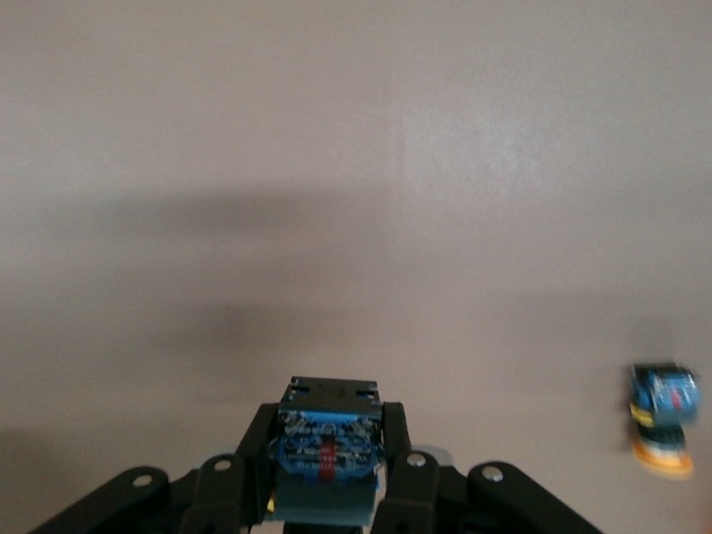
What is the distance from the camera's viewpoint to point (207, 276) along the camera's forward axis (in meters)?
0.321

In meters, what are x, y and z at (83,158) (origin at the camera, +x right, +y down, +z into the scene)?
(-0.196, -0.079, 0.304)

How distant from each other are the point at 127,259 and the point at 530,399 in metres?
0.329

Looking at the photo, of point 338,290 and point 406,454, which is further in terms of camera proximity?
point 338,290

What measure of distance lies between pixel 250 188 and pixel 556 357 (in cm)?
26.6

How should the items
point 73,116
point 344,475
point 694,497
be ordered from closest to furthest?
1. point 344,475
2. point 73,116
3. point 694,497

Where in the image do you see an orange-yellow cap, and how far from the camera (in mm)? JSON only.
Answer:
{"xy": [664, 461], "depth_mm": 321}

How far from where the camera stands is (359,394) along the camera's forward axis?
0.520 ft

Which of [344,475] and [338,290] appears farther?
[338,290]

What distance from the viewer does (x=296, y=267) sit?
1.050 ft

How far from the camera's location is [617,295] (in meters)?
0.324

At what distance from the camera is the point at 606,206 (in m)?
0.311

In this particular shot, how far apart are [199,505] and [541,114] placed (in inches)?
12.02

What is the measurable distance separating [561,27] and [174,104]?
0.880 ft

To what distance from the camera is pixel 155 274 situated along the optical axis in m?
0.321

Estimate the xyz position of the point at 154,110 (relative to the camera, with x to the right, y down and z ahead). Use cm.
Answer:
(-14.2, -11.0, 29.7)

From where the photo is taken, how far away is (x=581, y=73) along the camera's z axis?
0.292 m

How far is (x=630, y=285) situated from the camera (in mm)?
323
